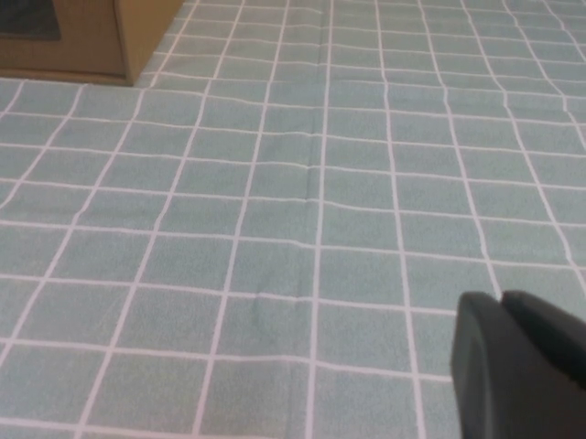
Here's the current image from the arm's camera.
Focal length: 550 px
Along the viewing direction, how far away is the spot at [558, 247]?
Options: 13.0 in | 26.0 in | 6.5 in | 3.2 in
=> 13.0 in
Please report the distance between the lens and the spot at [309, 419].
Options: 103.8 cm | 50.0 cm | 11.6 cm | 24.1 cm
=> 24.1 cm
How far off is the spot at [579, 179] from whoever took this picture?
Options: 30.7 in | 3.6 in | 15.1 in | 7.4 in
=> 15.1 in
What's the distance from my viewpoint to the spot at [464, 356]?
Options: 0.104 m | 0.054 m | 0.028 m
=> 0.104 m
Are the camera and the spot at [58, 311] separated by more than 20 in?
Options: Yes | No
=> No
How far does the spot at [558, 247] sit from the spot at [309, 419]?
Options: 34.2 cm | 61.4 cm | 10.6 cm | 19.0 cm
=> 19.0 cm
